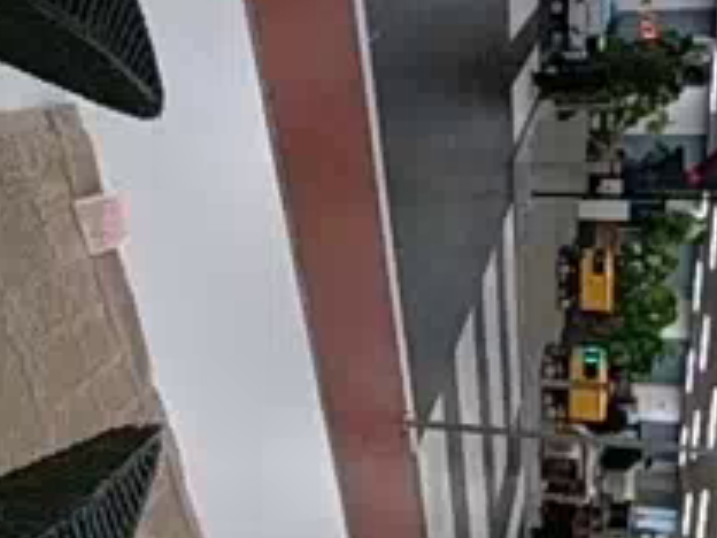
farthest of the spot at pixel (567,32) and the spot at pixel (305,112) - The spot at pixel (567,32)
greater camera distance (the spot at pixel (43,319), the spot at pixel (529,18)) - The spot at pixel (529,18)
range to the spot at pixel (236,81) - 0.48 meters
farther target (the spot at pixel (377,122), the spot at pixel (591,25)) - The spot at pixel (591,25)
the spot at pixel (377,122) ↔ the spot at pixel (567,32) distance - 6.68 meters
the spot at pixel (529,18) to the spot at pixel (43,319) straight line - 7.75 meters
